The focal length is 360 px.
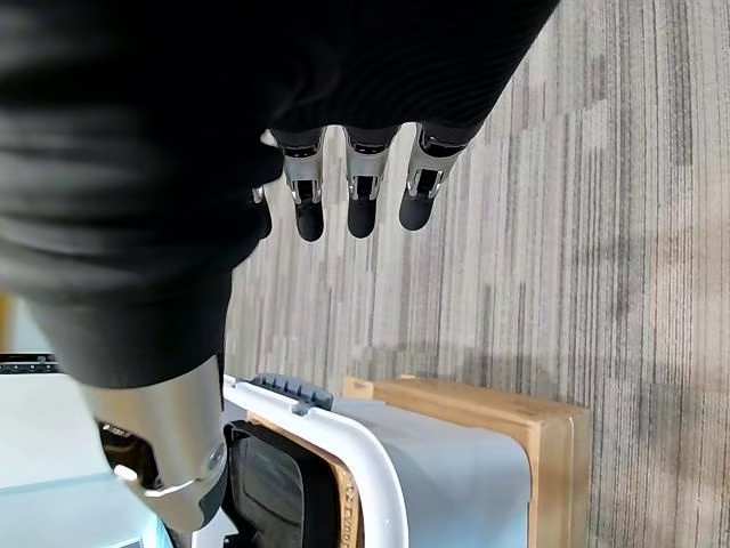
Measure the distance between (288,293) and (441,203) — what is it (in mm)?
586

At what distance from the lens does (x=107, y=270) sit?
0.178ft

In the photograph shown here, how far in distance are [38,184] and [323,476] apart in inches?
11.93

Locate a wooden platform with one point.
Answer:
[485, 401]

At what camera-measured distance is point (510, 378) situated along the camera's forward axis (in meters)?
0.54

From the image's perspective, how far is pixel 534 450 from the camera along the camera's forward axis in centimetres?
37.6

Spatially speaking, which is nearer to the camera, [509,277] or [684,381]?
[684,381]

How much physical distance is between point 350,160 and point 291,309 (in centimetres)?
94.4

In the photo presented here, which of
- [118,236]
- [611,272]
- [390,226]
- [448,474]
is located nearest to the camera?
[118,236]

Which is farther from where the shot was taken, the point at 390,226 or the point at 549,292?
the point at 390,226

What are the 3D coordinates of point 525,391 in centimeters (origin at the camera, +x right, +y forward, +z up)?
(25.4, 51.7, -14.3)

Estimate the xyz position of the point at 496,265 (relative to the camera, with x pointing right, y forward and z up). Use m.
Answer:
(0.236, 0.571, 0.041)

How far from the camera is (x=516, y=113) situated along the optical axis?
56.8cm

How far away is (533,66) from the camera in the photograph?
0.55 m

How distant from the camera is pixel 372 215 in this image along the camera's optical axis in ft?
0.62

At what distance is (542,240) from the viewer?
0.52 metres

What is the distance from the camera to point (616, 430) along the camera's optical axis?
0.43 meters

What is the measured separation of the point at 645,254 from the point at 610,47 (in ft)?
0.92
